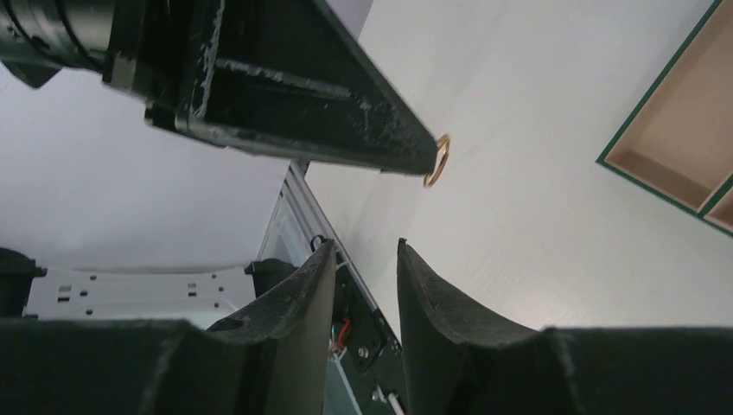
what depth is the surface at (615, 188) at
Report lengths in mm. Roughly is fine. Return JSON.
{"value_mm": 266}
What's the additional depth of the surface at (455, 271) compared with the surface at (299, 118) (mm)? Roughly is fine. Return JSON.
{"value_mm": 252}
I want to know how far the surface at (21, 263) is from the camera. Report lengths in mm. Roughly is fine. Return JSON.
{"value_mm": 323}
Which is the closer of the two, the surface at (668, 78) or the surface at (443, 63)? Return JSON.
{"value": "surface at (668, 78)"}
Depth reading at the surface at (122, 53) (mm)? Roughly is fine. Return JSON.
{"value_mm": 107}
